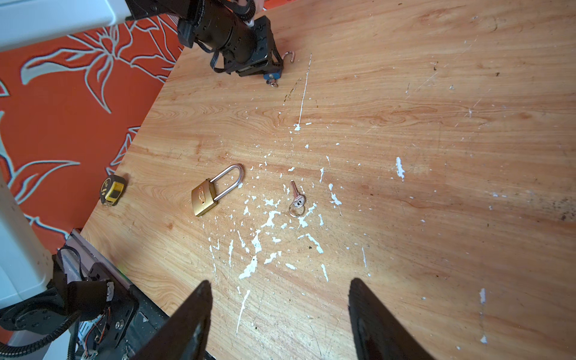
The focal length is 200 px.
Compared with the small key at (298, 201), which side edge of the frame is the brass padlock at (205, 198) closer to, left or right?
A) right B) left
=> B
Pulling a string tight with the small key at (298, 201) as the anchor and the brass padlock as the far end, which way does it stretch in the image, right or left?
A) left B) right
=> A
